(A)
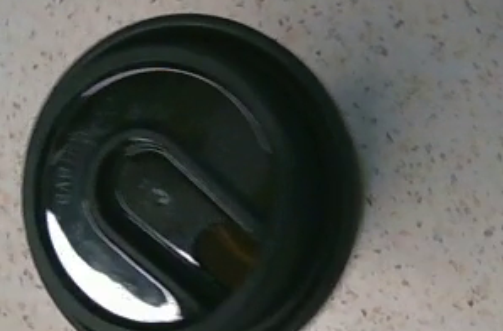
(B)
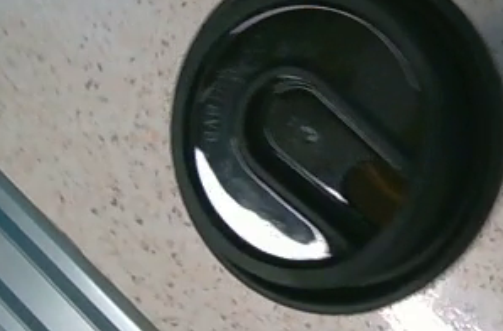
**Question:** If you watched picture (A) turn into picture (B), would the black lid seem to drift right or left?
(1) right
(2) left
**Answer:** 1

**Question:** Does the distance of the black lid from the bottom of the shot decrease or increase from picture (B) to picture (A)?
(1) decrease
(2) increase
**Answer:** 1

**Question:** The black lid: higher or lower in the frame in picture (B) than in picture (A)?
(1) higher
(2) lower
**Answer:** 1

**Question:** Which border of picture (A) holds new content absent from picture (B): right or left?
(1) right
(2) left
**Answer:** 1

